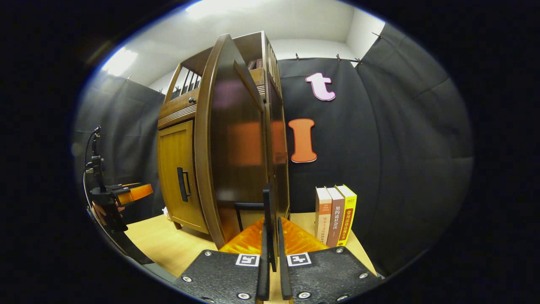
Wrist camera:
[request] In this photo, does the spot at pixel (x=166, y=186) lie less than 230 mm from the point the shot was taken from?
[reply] no
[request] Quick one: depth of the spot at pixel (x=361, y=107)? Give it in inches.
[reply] 30.7 in
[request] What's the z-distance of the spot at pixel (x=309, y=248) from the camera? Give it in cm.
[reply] 7.1 cm
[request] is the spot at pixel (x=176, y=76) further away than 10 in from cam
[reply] yes
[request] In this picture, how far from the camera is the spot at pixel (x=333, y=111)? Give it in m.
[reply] 0.839 m
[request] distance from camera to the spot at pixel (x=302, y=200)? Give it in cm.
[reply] 87.1 cm
